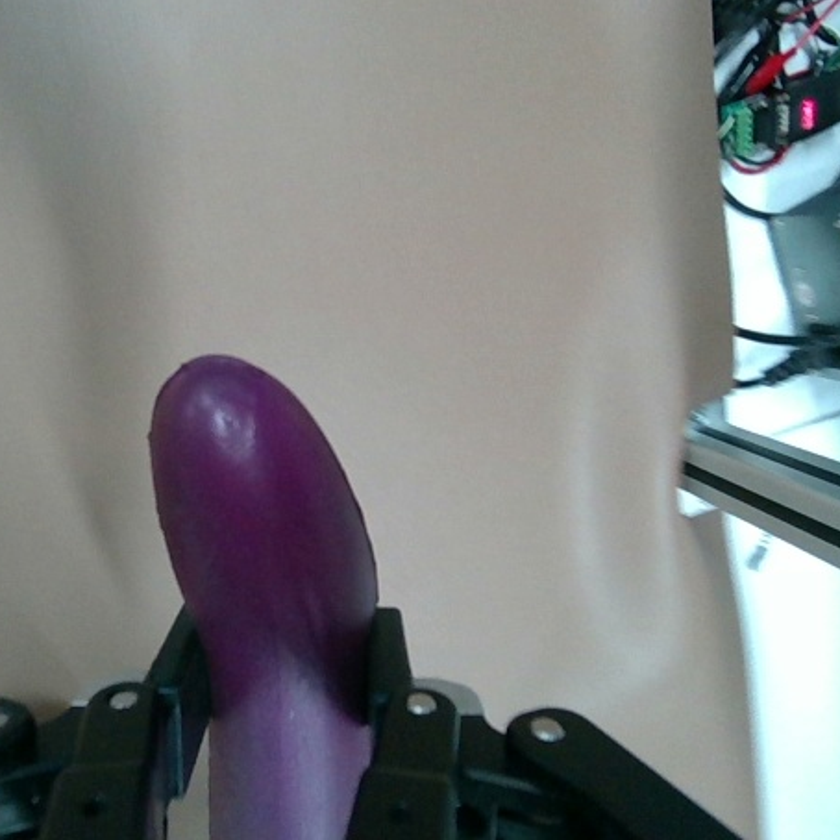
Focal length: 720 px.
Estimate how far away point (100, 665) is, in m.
0.42
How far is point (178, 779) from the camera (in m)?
0.13
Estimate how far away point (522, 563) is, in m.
0.47
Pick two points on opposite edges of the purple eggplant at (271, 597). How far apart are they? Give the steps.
Real span ≈ 3.6 cm
Endpoints: (189, 611), (377, 581)
Span in the image = √((377 - 189)² + (611 - 581)²) = 190 px
